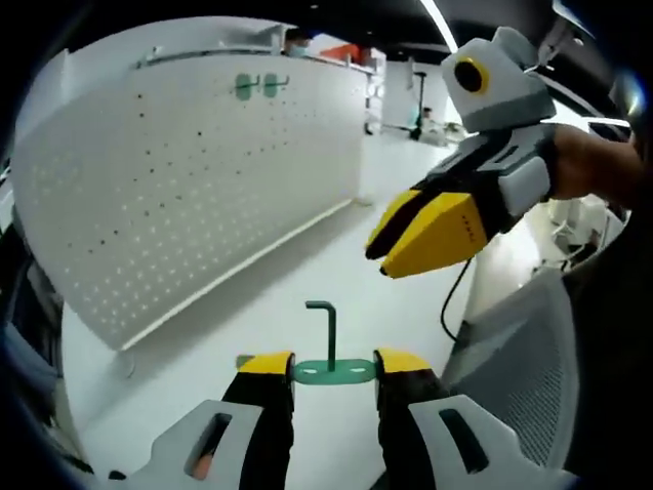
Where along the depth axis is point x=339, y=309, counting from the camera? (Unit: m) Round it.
0.33 m, roughly.
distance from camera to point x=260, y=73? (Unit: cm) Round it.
About 25 cm from the camera.
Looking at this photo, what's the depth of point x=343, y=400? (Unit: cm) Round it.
21 cm or so.
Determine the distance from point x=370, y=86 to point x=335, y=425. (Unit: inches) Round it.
It comes to 195 in.
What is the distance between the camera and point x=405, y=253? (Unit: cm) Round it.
Point x=405, y=253 sits about 9 cm away.
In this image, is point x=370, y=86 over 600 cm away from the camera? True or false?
false
